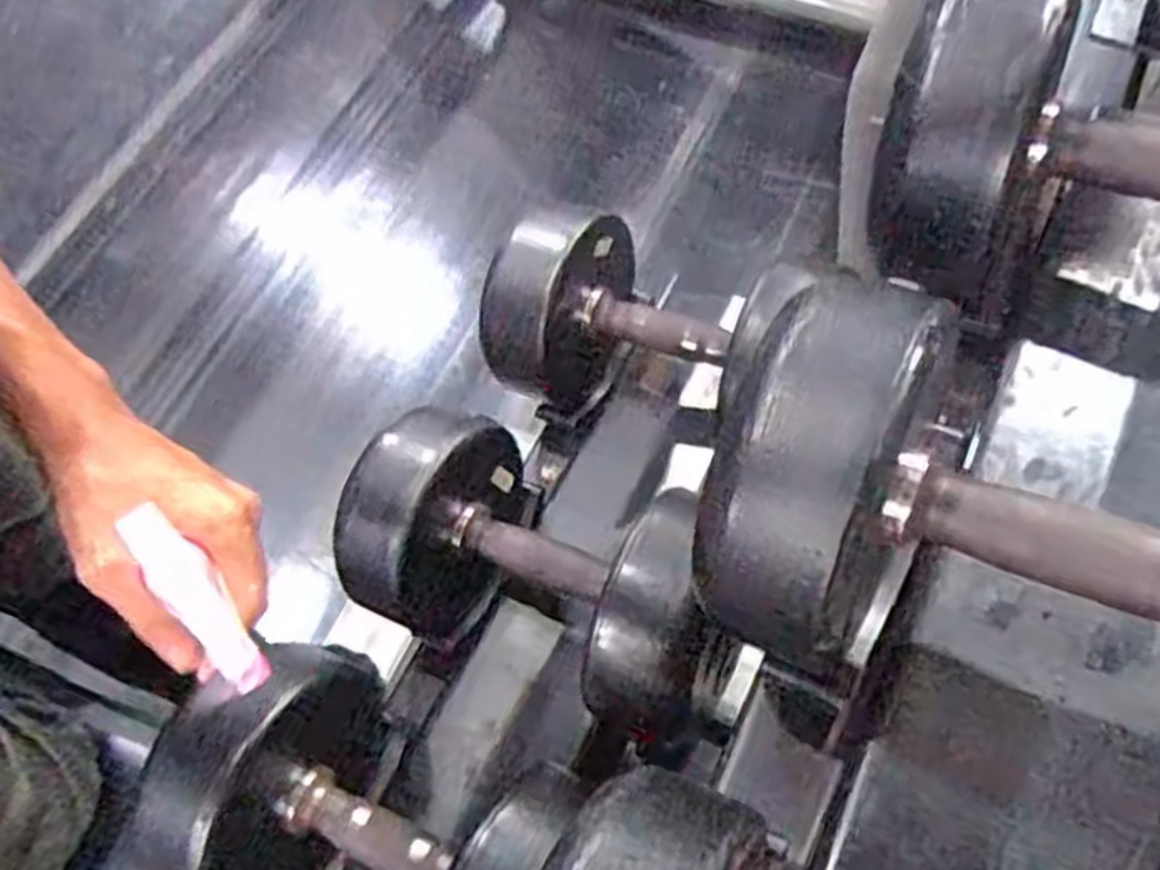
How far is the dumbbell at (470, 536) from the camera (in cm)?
67.3
